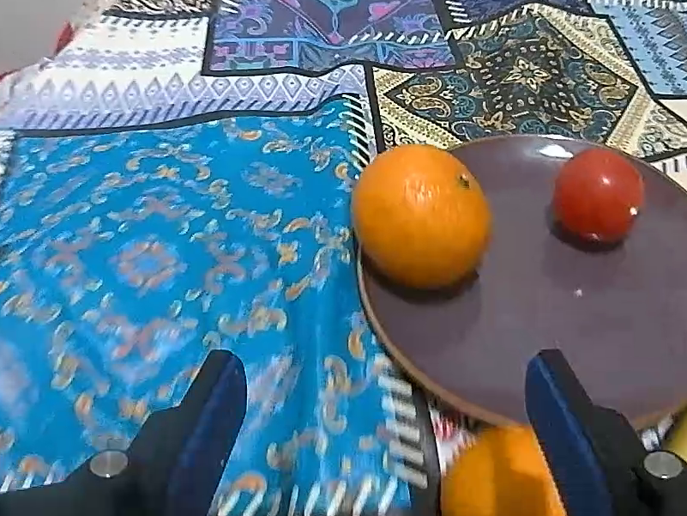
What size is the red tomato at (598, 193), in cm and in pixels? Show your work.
Real size ≈ 5.2 cm
Edges: (589, 246), (607, 148)
Apparent size = sqrt((607 - 589)^2 + (246 - 148)^2) = 100 px
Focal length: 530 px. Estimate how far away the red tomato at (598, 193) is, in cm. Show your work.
Distance = focal length * real size / apparent size = 530 * 5.2 / 100 = 27.6 cm
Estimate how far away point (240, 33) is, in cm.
38.3
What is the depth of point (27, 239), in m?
0.236
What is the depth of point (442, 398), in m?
0.200
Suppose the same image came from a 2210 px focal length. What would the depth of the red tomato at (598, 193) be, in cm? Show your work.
Distance = focal length * real size / apparent size = 2210 * 5.2 / 100 = 114.9 cm
